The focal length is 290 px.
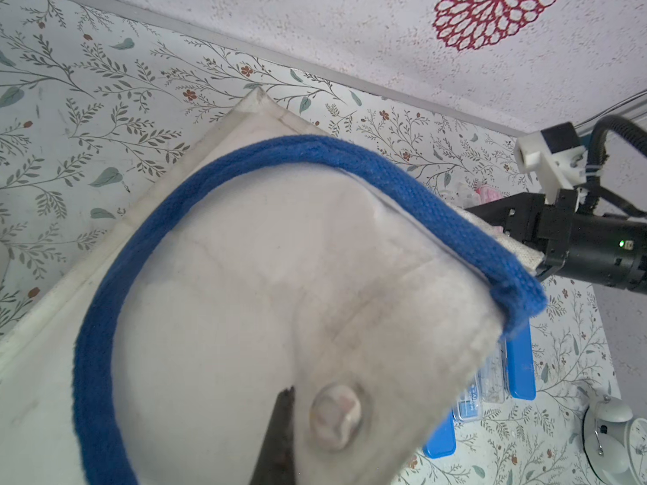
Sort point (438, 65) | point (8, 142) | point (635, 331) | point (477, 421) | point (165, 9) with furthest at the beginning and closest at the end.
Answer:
1. point (635, 331)
2. point (438, 65)
3. point (477, 421)
4. point (165, 9)
5. point (8, 142)

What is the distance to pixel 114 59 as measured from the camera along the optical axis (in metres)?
0.322

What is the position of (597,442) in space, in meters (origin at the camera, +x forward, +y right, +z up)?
(0.499, 0.436, -0.300)

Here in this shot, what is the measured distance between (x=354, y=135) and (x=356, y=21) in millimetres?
152

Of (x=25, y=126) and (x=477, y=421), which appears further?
(x=477, y=421)

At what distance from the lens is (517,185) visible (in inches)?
23.81

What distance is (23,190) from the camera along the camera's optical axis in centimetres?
26.0

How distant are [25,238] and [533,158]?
49.6 cm

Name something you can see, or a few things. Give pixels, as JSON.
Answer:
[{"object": "blue strap handle", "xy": [312, 151]}]

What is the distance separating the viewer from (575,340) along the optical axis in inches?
22.59

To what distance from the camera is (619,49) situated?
0.526 m

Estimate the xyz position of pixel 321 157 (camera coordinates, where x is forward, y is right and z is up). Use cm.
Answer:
(14.7, -0.2, 4.1)

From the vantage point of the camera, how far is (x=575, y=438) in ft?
1.687

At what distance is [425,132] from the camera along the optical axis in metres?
0.525

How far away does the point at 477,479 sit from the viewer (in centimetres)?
41.2

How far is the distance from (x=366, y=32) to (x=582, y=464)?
737 mm

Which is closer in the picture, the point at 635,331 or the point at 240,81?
the point at 240,81

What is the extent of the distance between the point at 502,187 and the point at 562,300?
0.230 metres
